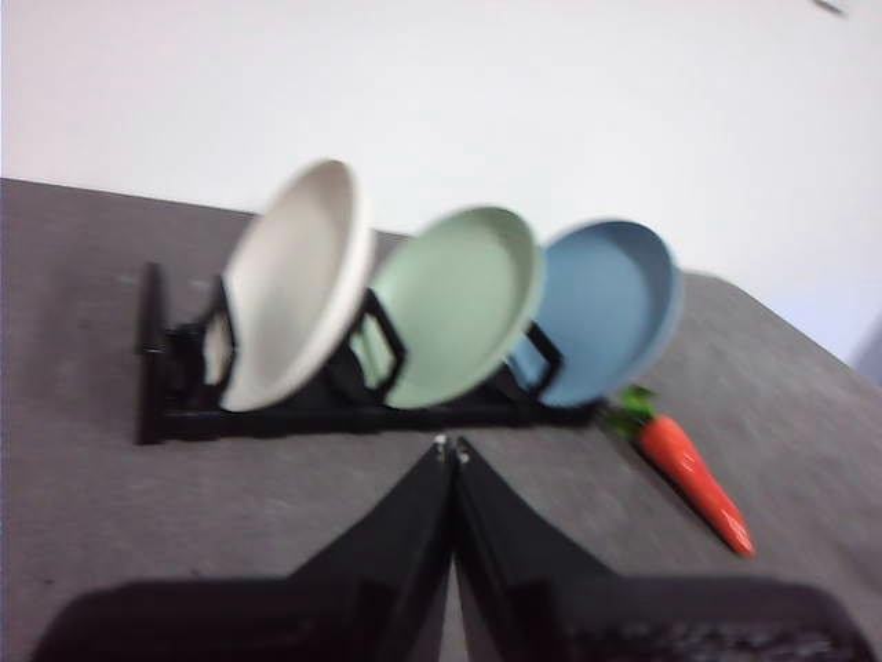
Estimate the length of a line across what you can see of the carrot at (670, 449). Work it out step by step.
Real size ≈ 15.4 cm
Opposite edges: (621, 400), (745, 523)
Size in pixels = sqrt((745 - 621)^2 + (523 - 400)^2) = 175 px
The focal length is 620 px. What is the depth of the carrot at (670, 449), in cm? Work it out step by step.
Distance = focal length * real size / size in pixels = 620 * 15.4 / 175 = 54.6 cm
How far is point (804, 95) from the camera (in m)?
1.044
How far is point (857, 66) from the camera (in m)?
1.050
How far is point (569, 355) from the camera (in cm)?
59.5
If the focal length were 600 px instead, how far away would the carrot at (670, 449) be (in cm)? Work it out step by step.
Distance = focal length * real size / size in pixels = 600 * 15.4 / 175 = 52.8 cm
